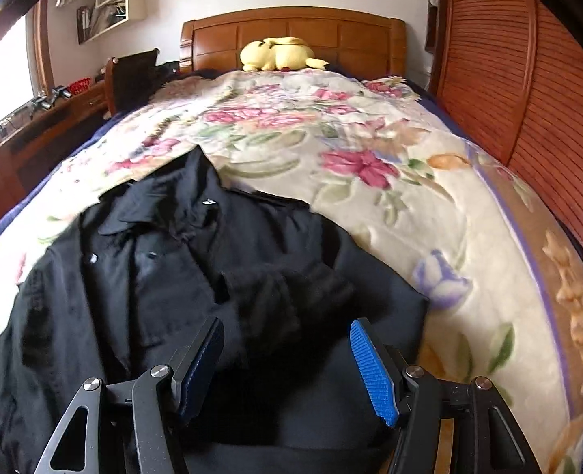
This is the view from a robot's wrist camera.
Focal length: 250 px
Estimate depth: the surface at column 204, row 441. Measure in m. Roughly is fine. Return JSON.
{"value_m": 0.13}
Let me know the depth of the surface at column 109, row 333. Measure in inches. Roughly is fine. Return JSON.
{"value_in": 7}
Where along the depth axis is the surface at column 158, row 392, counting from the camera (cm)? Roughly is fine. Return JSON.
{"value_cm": 6}
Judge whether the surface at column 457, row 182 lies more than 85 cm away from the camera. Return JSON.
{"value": false}
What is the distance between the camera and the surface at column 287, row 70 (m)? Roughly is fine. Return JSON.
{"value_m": 1.04}
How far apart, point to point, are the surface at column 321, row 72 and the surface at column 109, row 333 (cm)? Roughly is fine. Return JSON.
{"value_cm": 122}
